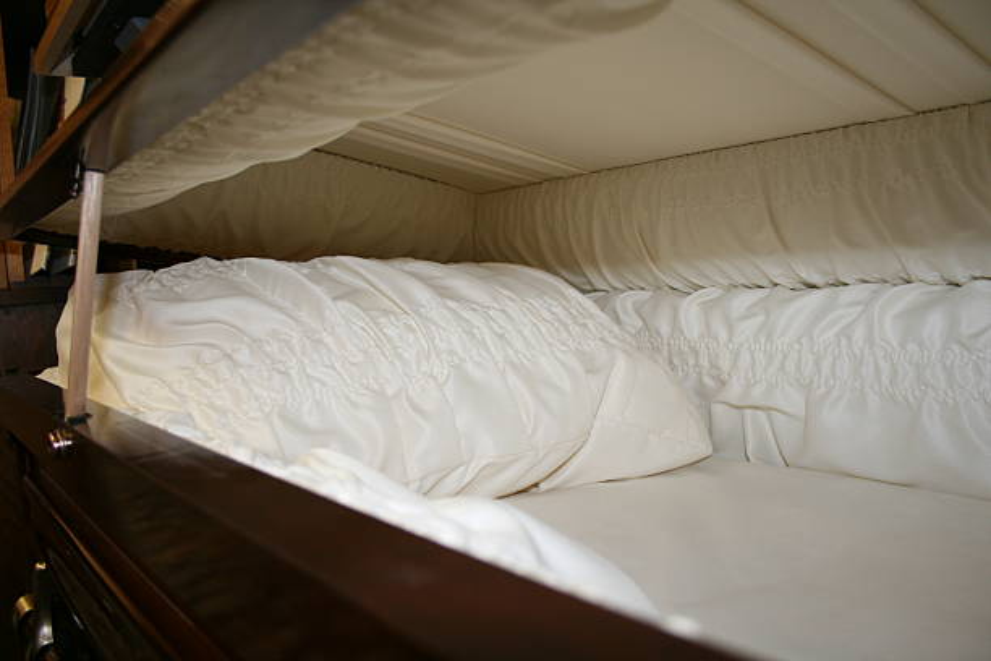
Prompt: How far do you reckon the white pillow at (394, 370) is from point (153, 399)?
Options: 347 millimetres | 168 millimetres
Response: 168 millimetres

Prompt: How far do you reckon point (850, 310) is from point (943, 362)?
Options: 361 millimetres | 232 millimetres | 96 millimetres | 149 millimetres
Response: 96 millimetres

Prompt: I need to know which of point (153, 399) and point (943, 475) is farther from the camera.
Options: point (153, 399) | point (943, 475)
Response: point (943, 475)

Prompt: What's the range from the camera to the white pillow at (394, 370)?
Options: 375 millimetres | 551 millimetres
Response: 551 millimetres

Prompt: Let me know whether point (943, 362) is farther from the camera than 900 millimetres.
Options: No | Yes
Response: No

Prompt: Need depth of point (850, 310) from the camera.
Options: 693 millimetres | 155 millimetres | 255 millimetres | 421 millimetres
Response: 693 millimetres

